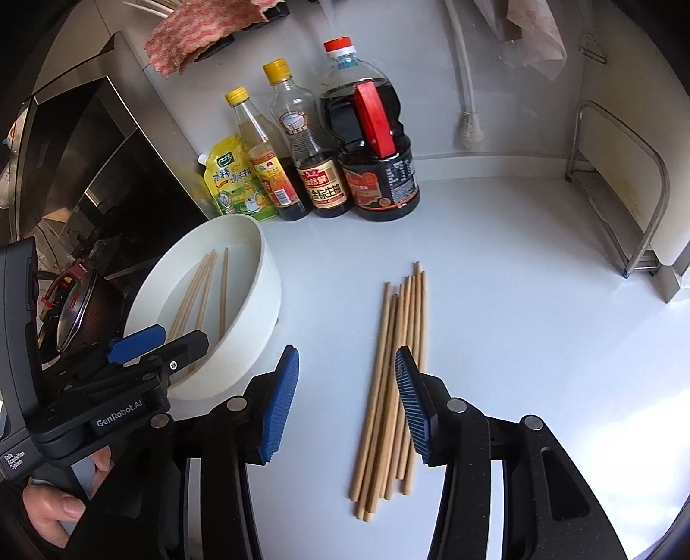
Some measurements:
[request] Please report the distance between the lens and point (x=393, y=440). I need it in cm. No need to be exact. Leave out the unit.
[reply] 21
[request] Please report the distance between the lens and point (x=561, y=180). I need it in cm. No need to be exact. Leave out the unit.
[reply] 32
[request] Please report the distance between the lens and point (x=186, y=291). I need it in cm. No need to be exact. Leave out the unit.
[reply] 40
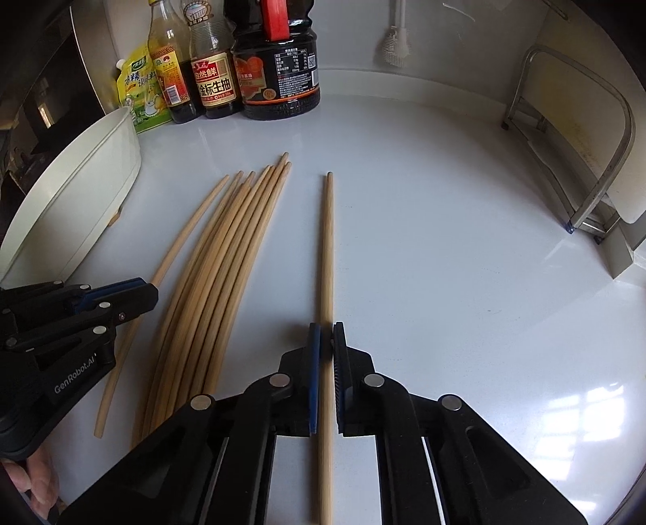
[request] Please report the distance between the lens and point (x=212, y=239). I need it in cm. No need to be exact. Leave out the unit.
[reply] 16
[request] Please report the distance between the lens and point (x=175, y=152). I need it in cm. No need to be exact. Leave out the unit.
[reply] 24
[request] Please report the distance between the lens and point (x=460, y=233). I need it in cm. No need to be exact. Leave out the unit.
[reply] 16
